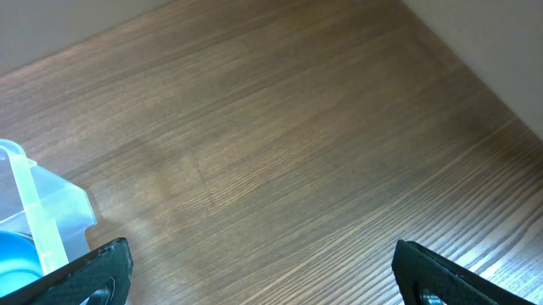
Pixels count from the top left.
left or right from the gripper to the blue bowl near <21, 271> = left
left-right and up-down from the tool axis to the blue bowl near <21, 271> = 29.2 centimeters left, 19.1 centimeters down
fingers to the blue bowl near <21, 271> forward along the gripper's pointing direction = 15.9 centimeters
